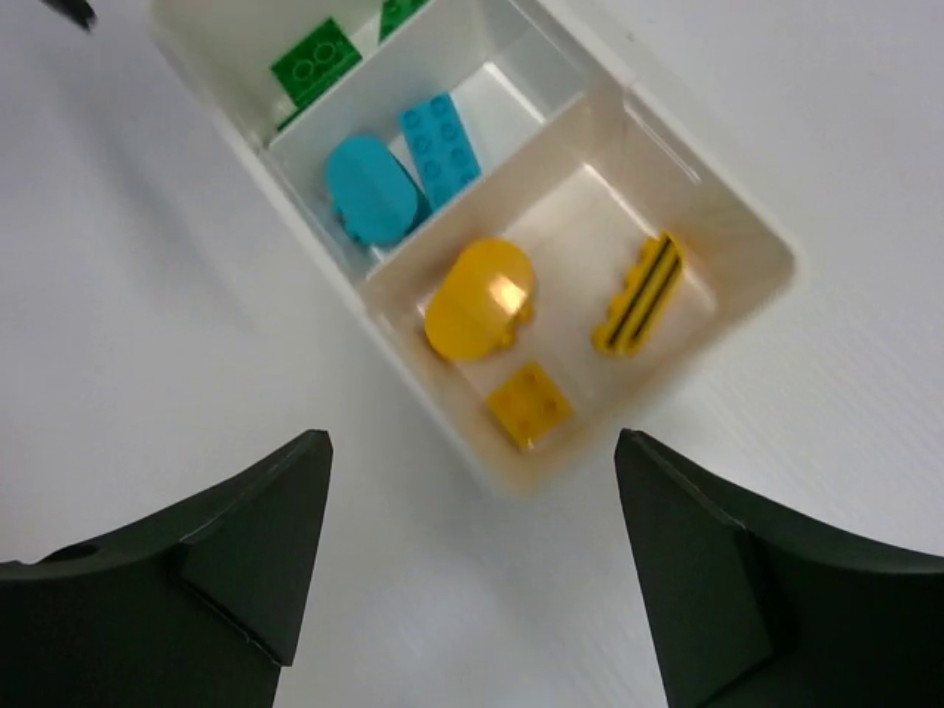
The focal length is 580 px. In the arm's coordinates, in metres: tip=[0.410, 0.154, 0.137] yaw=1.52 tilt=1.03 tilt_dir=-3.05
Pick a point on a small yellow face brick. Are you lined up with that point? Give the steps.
Small yellow face brick: pixel (528, 406)
Going straight down, the gripper lands at: (541, 449)
Error right in the picture ≈ -0.005 m
Error up in the picture ≈ 0.021 m
Picture right, in the arm's axes = (cos(yaw), sin(yaw)) = (cos(1.52), sin(1.52)) = (0.051, 0.999)
Picture up, in the arm's axes = (-sin(yaw), cos(yaw)) = (-0.999, 0.051)
Move = error right × picture right + error up × picture up = -0.005 × (0.051, 0.999) + 0.021 × (-0.999, 0.051) = (-0.021, -0.004) m
Goal = tip + move = (0.410, 0.154) + (-0.021, -0.004) = (0.389, 0.150) m
Distance to move = √((-0.021)² + (-0.004)²) = 0.021 m
Lined up (within 0.02 m)? 0.021 ≥ 0.02, so no
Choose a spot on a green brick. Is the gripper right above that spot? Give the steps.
Green brick: pixel (326, 55)
Going straight down, the gripper lands at: (541, 449)
Error right in the picture ≈ -0.118 m
Error up in the picture ≈ 0.224 m
Picture right, in the arm's axes = (cos(yaw), sin(yaw)) = (cos(1.52), sin(1.52)) = (0.051, 0.999)
Picture up, in the arm's axes = (-sin(yaw), cos(yaw)) = (-0.999, 0.051)
Move = error right × picture right + error up × picture up = -0.118 × (0.051, 0.999) + 0.224 × (-0.999, 0.051) = (-0.230, -0.106) m
Goal = tip + move = (0.410, 0.154) + (-0.230, -0.106) = (0.180, 0.048) m
Distance to move = √((-0.230)² + (-0.106)²) = 0.253 m
Lined up (within 0.02 m)? 0.253 ≥ 0.02, so no
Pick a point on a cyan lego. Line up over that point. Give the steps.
Cyan lego: pixel (437, 140)
Going straight down, the gripper lands at: (541, 449)
Error right in the picture ≈ -0.050 m
Error up in the picture ≈ 0.163 m
Picture right, in the arm's axes = (cos(yaw), sin(yaw)) = (cos(1.52), sin(1.52)) = (0.051, 0.999)
Picture up, in the arm's axes = (-sin(yaw), cos(yaw)) = (-0.999, 0.051)
Move = error right × picture right + error up × picture up = -0.050 × (0.051, 0.999) + 0.163 × (-0.999, 0.051) = (-0.165, -0.042) m
Goal = tip + move = (0.410, 0.154) + (-0.165, -0.042) = (0.245, 0.112) m
Distance to move = √((-0.165)² + (-0.042)²) = 0.170 m
Lined up to begin with (within 0.02 m)? 0.170 ≥ 0.02, so no
